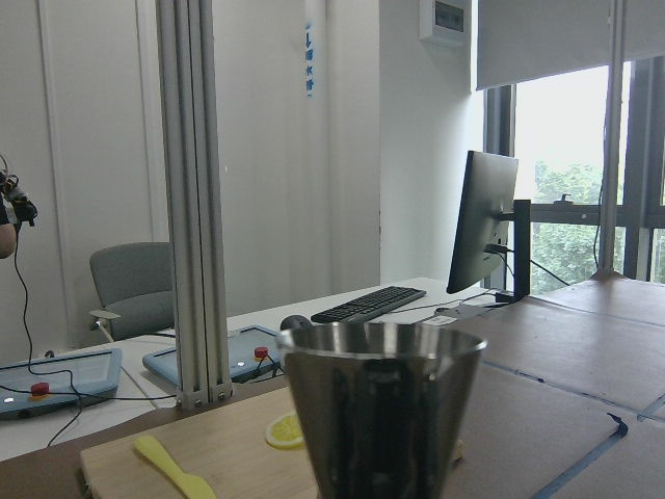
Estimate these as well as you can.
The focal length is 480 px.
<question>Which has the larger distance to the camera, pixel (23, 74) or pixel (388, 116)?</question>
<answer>Pixel (388, 116).</answer>
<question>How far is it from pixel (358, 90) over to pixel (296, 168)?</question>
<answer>Estimated: 0.64 metres.</answer>
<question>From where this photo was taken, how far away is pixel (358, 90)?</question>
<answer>The camera is 2.56 metres from pixel (358, 90).</answer>
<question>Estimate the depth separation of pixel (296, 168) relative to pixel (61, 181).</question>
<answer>About 0.76 metres further away.</answer>
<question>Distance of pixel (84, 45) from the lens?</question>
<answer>Roughly 2.21 metres.</answer>
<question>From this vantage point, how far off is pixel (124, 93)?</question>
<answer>Maybe 2.34 metres.</answer>
